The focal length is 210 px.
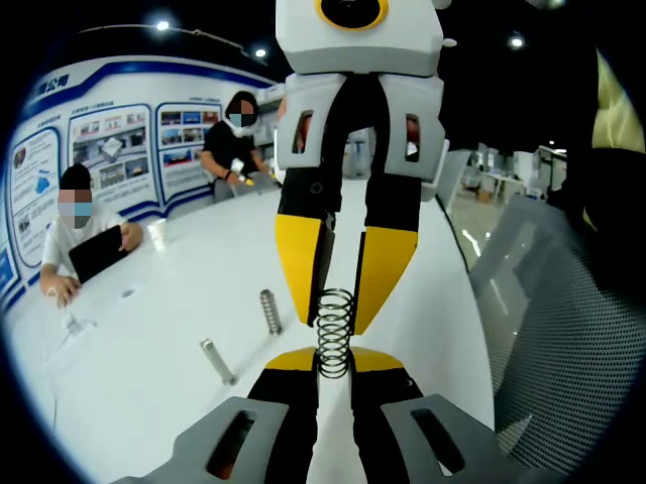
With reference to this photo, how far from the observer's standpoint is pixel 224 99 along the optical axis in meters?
2.103

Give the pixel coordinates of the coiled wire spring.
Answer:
(334, 332)

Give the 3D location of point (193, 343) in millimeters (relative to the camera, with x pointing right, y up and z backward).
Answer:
(-169, -119, -209)

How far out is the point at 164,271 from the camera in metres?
0.383

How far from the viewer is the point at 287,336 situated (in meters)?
0.230

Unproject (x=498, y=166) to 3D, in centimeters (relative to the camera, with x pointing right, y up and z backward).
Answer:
(372.9, 178.4, -336.1)

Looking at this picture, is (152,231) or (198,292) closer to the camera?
(198,292)

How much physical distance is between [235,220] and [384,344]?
2.260 ft

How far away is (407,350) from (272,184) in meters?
1.623

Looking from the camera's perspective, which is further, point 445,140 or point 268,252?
point 268,252

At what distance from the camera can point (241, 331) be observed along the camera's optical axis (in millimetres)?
236

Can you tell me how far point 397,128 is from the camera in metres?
0.079

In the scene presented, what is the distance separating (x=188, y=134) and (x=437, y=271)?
2.657m

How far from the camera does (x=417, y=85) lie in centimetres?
7.6

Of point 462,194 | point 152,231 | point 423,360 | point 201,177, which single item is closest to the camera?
point 423,360

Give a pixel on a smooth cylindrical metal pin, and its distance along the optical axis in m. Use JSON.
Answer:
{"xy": [215, 359], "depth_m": 0.146}

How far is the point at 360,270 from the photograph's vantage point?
81mm

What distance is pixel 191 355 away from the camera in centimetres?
19.1

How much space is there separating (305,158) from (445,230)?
1.771 feet
